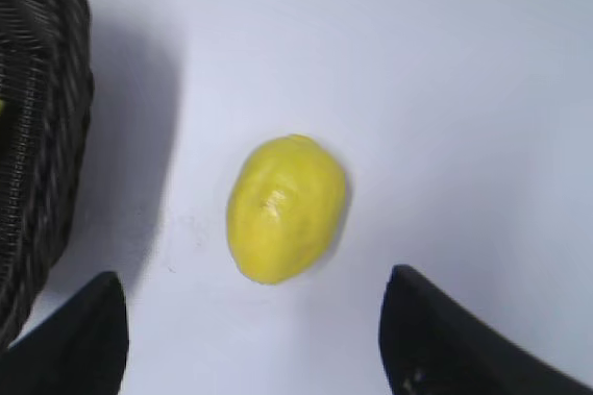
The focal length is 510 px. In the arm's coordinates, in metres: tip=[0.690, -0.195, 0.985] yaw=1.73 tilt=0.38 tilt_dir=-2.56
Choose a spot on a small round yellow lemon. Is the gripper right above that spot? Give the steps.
Small round yellow lemon: pixel (286, 208)
Spot straight below the gripper: (297, 229)
Error right in the picture ≈ -0.006 m
Error up in the picture ≈ 0.011 m
Picture right, in the arm's axes = (cos(yaw), sin(yaw)) = (cos(1.73), sin(1.73)) = (-0.159, 0.987)
Picture up, in the arm's axes = (-sin(yaw), cos(yaw)) = (-0.987, -0.159)
Move = error right × picture right + error up × picture up = -0.006 × (-0.159, 0.987) + 0.011 × (-0.987, -0.159) = (-0.010, -0.008) m
Target = tip + move = (0.690, -0.195) + (-0.010, -0.008) = (0.680, -0.203) m
Distance to move = √((-0.010)² + (-0.008)²) = 0.013 m
Lined up (within 0.02 m)? 0.013 < 0.02, so yes
